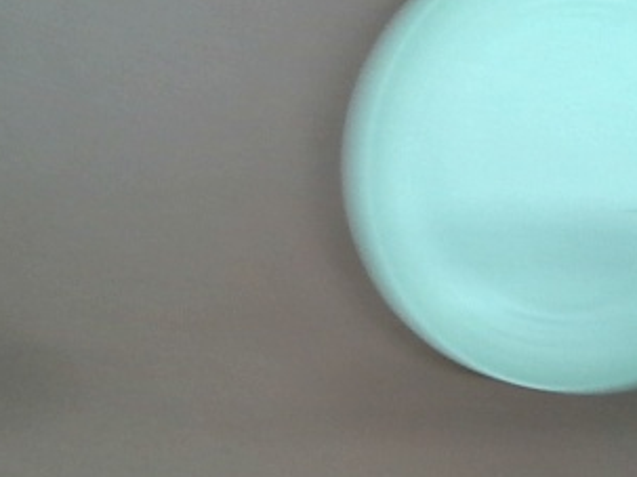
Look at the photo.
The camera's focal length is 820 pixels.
The estimated depth of the pale green plate near (585,160) from the camera is 396 millimetres.
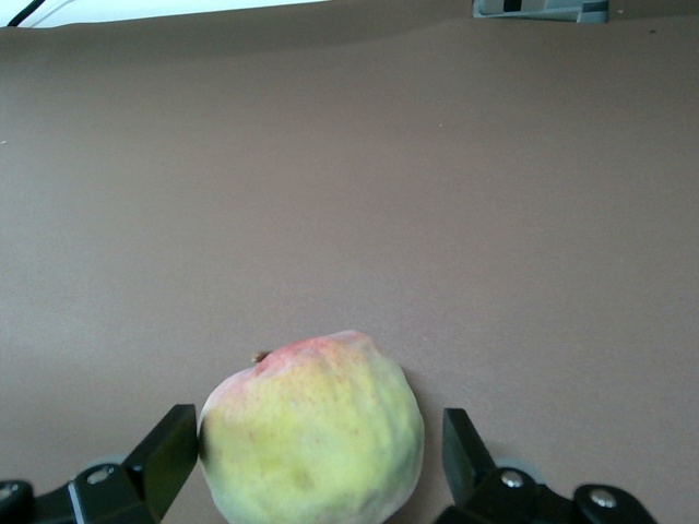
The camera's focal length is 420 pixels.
The estimated depth of the spot at (578,26) from the camera is 268 millimetres.
